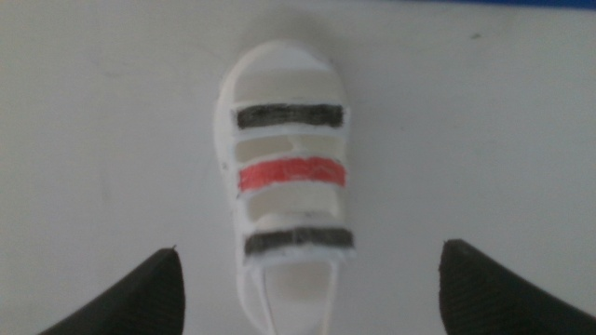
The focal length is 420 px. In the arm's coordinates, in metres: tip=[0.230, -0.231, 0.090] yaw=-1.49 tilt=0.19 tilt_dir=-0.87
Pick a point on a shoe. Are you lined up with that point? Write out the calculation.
Shoe: at (290, 186)
Spot straight below the gripper: (298, 228)
Offset right in the image: about -0.001 m
Offset up in the image: about 0.014 m
Image right, in the arm's axes = (cos(yaw), sin(yaw)) = (cos(-1.49), sin(-1.49)) = (0.081, -0.997)
Image up, in the arm's axes = (-sin(yaw), cos(yaw)) = (0.997, 0.081)
Move = offset right * image right + offset up * image up = -0.001 * (0.081, -0.997) + 0.014 * (0.997, 0.081) = (0.014, 0.002) m
New position = tip + move = (0.230, -0.231) + (0.014, 0.002) = (0.244, -0.229) m
Length of the move = sqrt(0.014^2 + 0.002^2) = 0.014 m
Lined up (within 0.02 m)? 0.014 < 0.02, so yes
